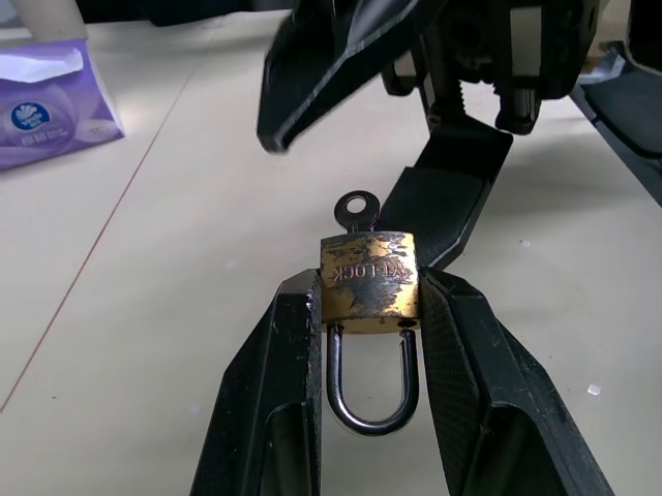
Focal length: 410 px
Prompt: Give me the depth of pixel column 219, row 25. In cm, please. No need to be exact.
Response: Approximately 56 centimetres.

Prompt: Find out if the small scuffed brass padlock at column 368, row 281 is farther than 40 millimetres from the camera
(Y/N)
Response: Y.

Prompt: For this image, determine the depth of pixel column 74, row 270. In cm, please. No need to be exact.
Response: Approximately 25 centimetres.

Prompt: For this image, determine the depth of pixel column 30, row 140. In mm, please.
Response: Approximately 315 millimetres.

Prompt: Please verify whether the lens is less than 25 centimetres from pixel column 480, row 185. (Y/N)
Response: Y.

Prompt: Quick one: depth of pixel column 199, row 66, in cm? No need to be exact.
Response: Approximately 46 centimetres.

